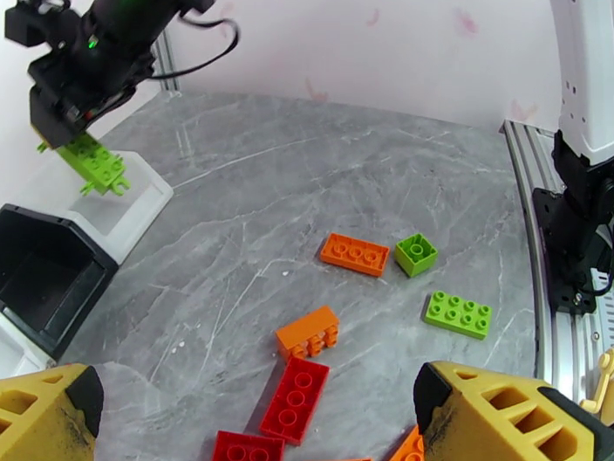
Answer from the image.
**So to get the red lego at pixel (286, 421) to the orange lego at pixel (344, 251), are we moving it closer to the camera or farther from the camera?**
Farther.

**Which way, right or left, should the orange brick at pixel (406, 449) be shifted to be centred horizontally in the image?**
Left.

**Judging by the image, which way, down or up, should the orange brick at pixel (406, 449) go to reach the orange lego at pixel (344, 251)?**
Up.

